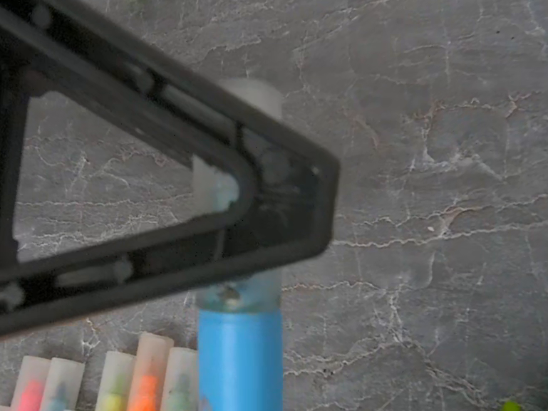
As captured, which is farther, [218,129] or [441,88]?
[441,88]

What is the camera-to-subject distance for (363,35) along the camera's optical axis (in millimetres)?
256

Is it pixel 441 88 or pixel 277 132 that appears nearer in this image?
pixel 277 132

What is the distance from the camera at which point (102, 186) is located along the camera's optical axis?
260 millimetres

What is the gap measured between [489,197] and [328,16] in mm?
123

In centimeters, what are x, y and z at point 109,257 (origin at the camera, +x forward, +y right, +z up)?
(7.0, -2.5, -0.7)

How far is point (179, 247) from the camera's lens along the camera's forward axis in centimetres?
7.4

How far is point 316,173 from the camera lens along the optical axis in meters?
0.076

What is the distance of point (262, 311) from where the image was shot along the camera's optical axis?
0.284ft

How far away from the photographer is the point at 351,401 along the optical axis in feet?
0.594

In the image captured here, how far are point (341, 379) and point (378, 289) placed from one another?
0.037 meters

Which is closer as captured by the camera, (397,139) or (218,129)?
(218,129)

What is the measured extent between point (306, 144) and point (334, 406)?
13.5 cm

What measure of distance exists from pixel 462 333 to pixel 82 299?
0.155 m

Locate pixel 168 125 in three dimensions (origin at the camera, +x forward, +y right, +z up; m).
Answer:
(0.074, -0.016, 0.011)

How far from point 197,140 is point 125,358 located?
0.506 ft

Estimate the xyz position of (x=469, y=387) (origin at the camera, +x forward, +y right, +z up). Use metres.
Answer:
(0.174, 0.070, -0.062)

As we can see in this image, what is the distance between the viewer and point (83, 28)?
0.070m

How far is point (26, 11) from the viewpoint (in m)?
0.070

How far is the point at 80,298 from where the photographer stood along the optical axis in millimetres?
67

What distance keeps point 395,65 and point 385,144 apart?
1.57 inches
